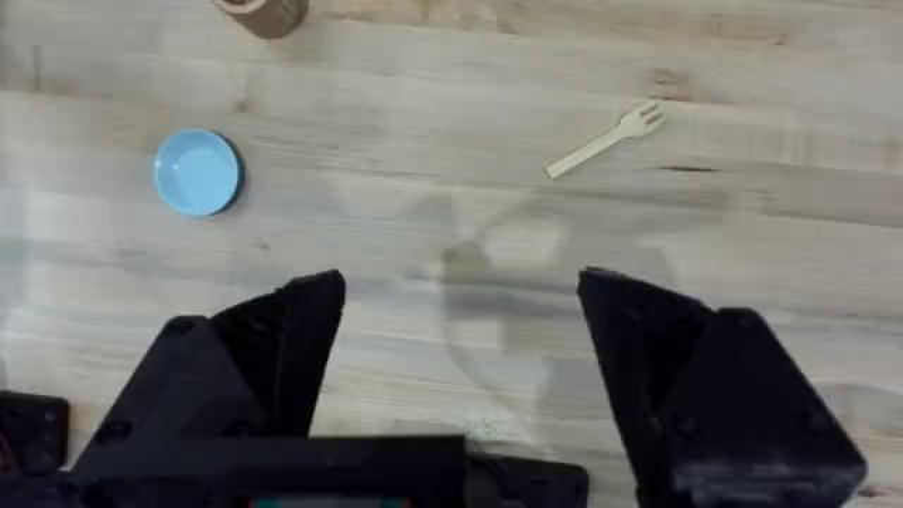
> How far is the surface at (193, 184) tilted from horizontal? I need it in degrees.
2
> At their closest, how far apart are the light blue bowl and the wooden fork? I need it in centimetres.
28
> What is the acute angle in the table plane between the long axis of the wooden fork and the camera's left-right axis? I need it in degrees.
27
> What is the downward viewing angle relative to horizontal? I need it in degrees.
85
